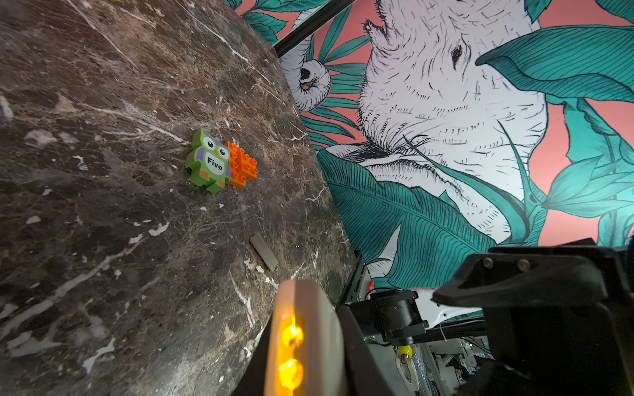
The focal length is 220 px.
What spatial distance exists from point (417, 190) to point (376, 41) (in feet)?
1.496

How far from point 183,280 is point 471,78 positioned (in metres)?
0.787

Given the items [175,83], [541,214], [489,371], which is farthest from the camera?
[541,214]

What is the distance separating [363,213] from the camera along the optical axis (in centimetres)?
75.9

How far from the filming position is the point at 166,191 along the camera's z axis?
235 millimetres

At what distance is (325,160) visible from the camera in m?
0.790

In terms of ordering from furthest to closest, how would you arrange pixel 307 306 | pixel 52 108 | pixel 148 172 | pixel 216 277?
pixel 216 277, pixel 148 172, pixel 52 108, pixel 307 306

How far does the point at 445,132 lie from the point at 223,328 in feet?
2.310

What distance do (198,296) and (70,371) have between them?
0.094 meters

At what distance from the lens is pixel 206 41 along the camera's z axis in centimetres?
40.1

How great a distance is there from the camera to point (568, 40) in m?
0.533

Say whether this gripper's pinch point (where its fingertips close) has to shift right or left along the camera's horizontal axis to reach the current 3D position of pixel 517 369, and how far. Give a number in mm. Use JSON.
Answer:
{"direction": "right", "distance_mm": 142}

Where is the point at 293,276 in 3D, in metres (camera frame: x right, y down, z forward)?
(-0.030, 0.137, 0.379)

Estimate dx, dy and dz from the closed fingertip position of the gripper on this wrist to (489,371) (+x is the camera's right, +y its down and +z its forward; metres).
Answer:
(0.124, 0.065, 0.058)

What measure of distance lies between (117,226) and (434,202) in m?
0.731

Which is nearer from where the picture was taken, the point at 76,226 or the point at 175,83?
the point at 76,226

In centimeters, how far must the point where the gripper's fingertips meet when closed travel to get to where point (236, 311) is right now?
20.1

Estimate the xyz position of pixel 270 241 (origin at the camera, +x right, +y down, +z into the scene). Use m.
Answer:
(-0.064, 0.076, 0.359)

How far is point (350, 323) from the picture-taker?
0.261 ft

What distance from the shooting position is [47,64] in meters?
0.182

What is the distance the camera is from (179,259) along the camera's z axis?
0.726 ft

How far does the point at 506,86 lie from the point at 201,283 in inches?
31.65

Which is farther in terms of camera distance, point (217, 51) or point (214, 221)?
point (217, 51)

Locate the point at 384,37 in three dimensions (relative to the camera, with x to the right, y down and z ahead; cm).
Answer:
(22.9, -44.4, 68.8)

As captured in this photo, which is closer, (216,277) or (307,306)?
(307,306)

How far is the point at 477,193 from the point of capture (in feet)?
2.085

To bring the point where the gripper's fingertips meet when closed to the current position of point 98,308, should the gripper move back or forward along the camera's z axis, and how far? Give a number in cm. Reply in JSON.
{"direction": "forward", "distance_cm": 6.5}
